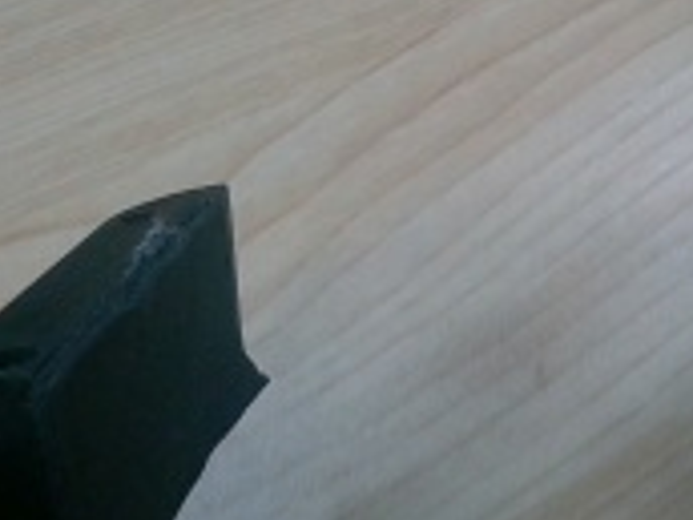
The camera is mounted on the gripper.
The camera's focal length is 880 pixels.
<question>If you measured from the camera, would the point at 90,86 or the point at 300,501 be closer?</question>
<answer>the point at 300,501</answer>
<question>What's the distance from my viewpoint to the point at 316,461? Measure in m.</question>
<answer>0.130m</answer>
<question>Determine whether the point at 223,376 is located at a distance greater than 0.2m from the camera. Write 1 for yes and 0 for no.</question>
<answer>0</answer>
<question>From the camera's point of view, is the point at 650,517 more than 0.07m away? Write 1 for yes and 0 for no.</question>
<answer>1</answer>
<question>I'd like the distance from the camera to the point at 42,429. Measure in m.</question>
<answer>0.070m</answer>
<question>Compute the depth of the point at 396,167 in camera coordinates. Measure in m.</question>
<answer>0.153m</answer>
